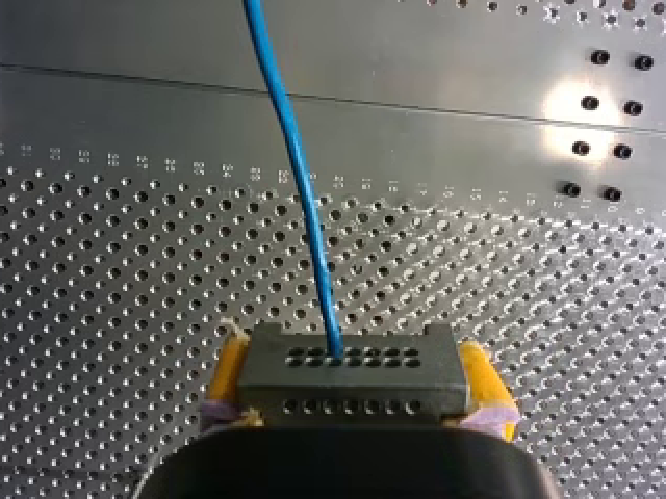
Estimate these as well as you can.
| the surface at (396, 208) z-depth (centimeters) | 45.5 |
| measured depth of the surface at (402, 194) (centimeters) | 45.2 |
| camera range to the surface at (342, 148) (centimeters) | 44.3 |
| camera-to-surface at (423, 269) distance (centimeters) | 46.8 |
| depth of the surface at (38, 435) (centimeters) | 51.2 |
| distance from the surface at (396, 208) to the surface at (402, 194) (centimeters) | 1.2 |
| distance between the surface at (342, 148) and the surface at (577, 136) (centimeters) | 16.5 |
